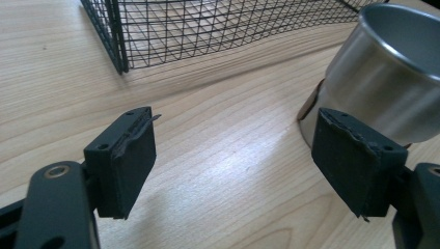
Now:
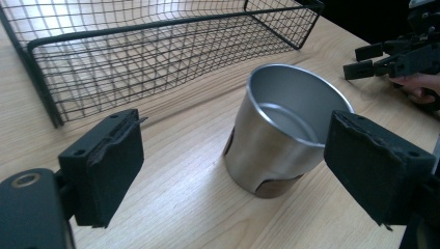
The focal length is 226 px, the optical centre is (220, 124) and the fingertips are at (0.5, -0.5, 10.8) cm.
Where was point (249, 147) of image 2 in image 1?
[349, 102]
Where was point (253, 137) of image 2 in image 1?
[361, 86]
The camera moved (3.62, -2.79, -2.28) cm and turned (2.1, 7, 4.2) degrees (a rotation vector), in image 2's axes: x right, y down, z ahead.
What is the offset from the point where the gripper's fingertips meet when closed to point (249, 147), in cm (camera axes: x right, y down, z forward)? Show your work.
In image 1: (349, 102)
Lens distortion: small
Corrected for the turn = (349, 102) rotated by (-2.1, -7, -4.2) degrees = (313, 104)
Shift in x = 313 - 249 = 64 px
Pixels from centre = 313 - 220 = 93 px
Depth = (focal length * move right - pixels from centre * move ahead) / shift = (226 * 3.62 - 93 * (-2.28)) / 64 = (818.12 - (-212.04)) / 64 = 1030.16 / 64 = 16.1 cm
Right of the camera = (x - centre x) * depth / focal length = (249 - 220) * 16.1 / 226 = 2.1 cm
Down from the camera = (y - centre y) * depth / focal length = (147 - 124) * 16.1 / 226 = 1.6 cm
Offset = (right, down, depth) - fingertips = (2.1, 1.6, 16.1) - (0.5, -0.5, 10.8) = (1.6, 2.1, 5.3) cm
Between the fingers? no
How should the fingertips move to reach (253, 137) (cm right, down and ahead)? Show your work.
In image 1: (361, 86)
Lens distortion: small
Corrected for the turn = (361, 86) rotated by (-2.1, -7, -4.2) degrees = (322, 88)
Shift in x = 322 - 253 = 69 px
Pixels from centre = 322 - 220 = 102 px
Depth = (focal length * move right - pixels from centre * move ahead) / shift = (226 * 3.62 - 102 * (-2.28)) / 69 = (818.12 - (-232.56)) / 69 = 1050.68 / 69 = 15.2 cm
Right of the camera = (x - centre x) * depth / focal length = (253 - 220) * 15.2 / 226 = 2.2 cm
Down from the camera = (y - centre y) * depth / focal length = (137 - 124) * 15.2 / 226 = 0.9 cm
Offset = (right, down, depth) - fingertips = (2.2, 0.9, 15.2) - (0.5, -0.5, 10.8) = (1.7, 1.4, 4.4) cm
Between the fingers? no
